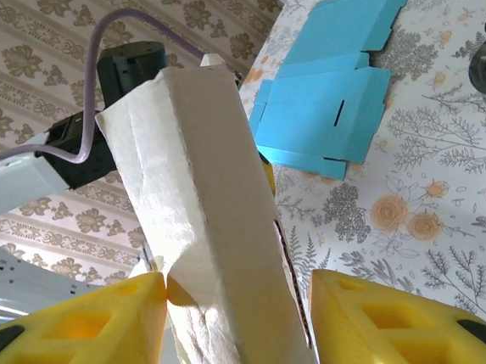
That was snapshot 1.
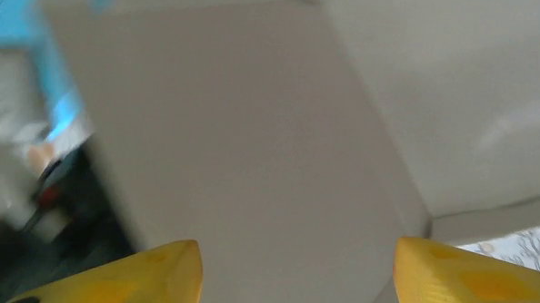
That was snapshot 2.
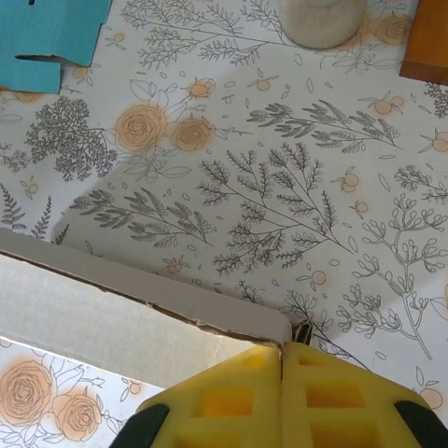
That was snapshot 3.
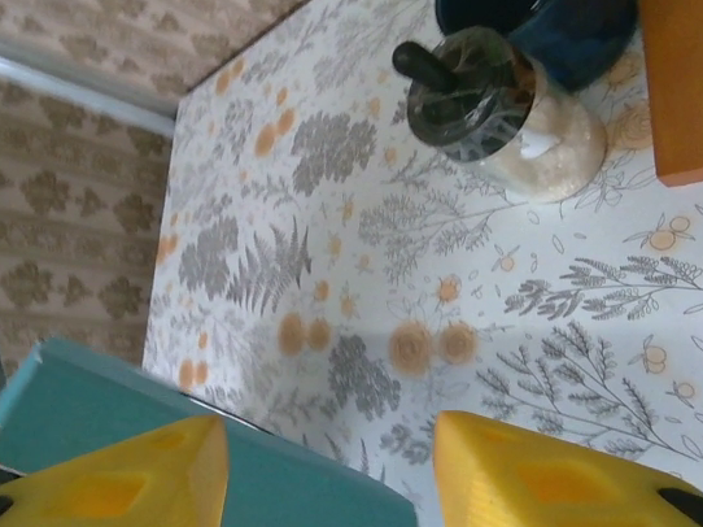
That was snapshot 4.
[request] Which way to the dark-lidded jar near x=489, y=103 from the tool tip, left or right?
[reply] Right
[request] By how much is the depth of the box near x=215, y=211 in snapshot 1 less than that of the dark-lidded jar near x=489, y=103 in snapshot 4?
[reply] 15.0 cm
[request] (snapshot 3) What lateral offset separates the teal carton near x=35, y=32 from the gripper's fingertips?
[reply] 19.0 cm to the left
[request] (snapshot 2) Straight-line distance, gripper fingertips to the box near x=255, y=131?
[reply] Approx. 9.2 cm
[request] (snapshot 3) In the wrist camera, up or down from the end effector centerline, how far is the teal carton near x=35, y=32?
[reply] 8.9 cm up
